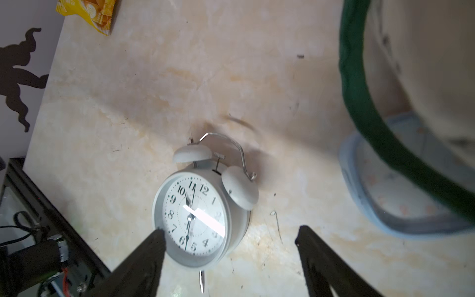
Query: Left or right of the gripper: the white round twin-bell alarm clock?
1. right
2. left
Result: 2
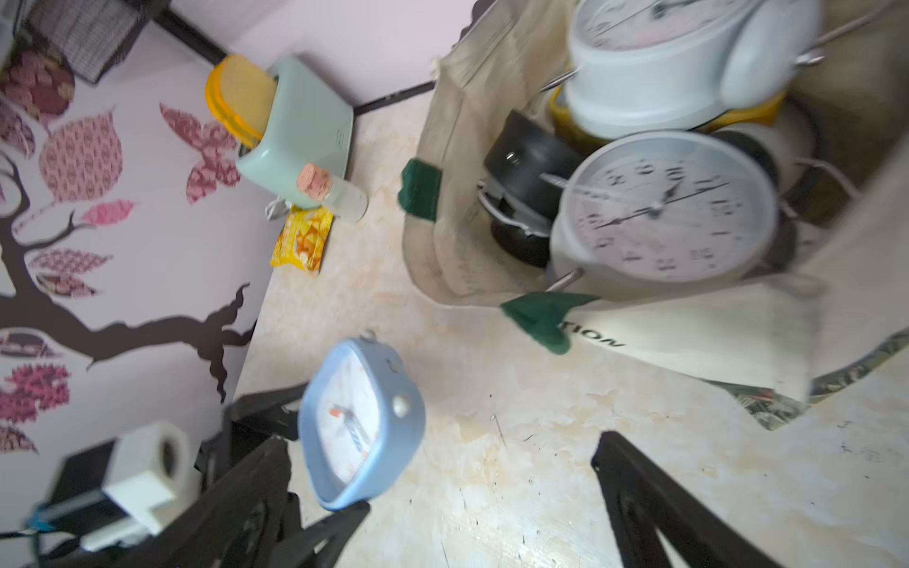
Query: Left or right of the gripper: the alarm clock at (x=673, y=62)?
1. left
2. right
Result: 2
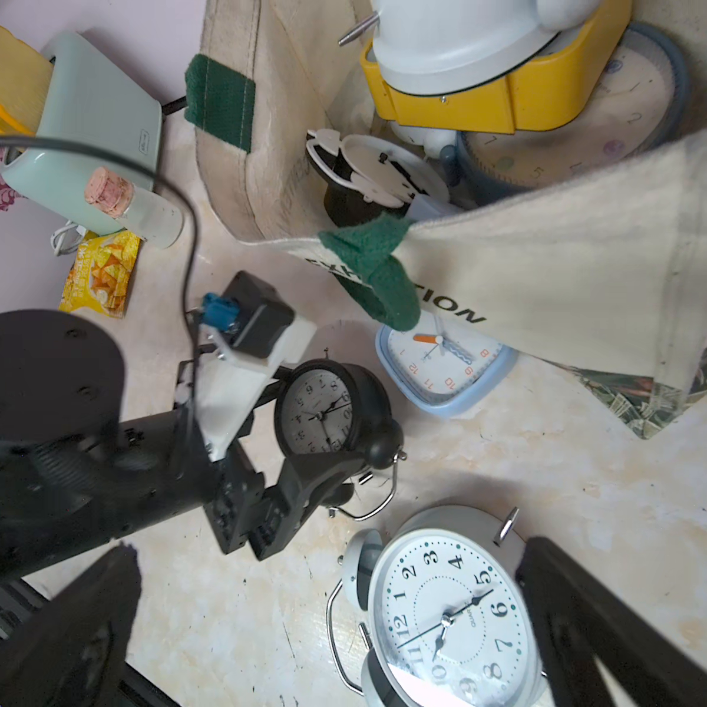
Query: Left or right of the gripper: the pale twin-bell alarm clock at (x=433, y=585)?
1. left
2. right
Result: 2
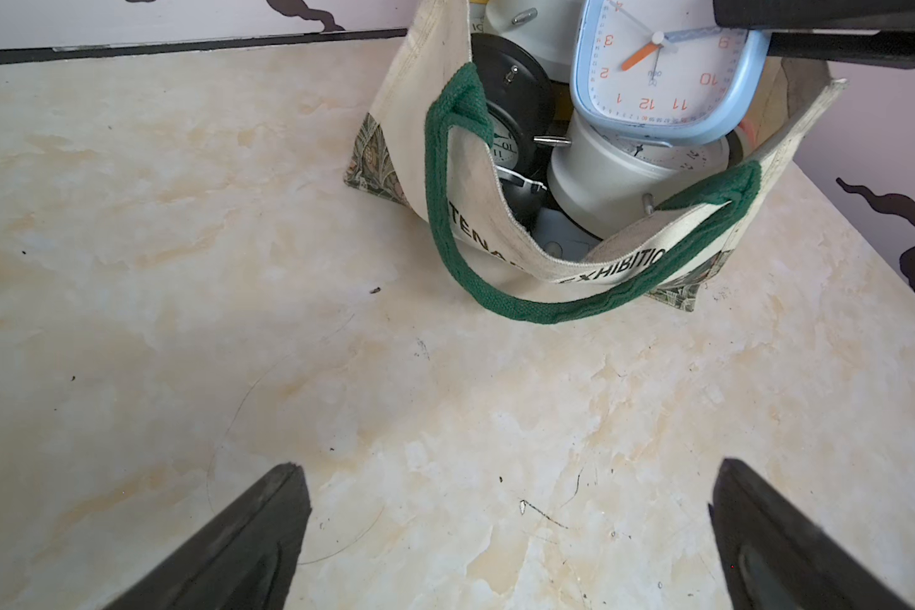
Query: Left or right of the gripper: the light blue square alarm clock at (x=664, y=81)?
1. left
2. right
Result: 2
